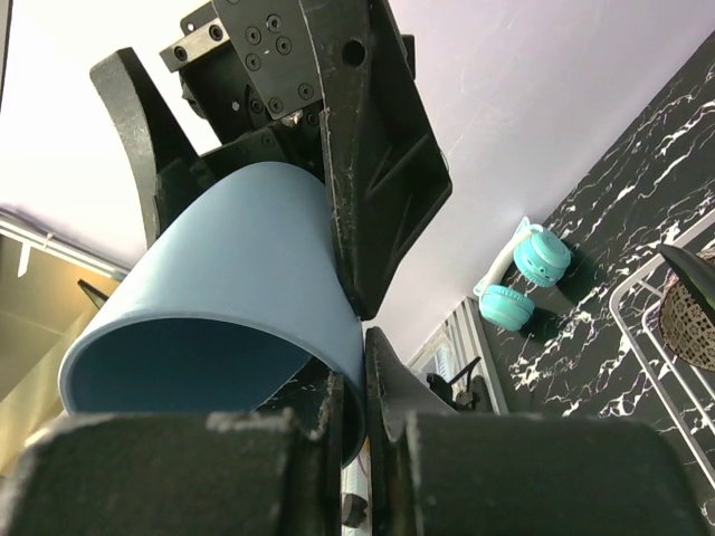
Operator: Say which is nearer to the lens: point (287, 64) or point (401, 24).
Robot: Point (287, 64).
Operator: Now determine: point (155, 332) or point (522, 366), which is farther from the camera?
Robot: Point (522, 366).
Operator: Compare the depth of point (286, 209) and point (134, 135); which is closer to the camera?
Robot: Point (286, 209).
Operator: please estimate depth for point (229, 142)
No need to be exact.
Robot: Around 8 inches.
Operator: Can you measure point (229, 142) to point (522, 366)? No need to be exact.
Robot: Around 23 inches.
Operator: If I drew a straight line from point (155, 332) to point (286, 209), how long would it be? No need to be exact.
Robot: Around 2 inches.
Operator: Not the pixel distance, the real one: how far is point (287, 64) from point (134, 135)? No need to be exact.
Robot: Around 3 inches.
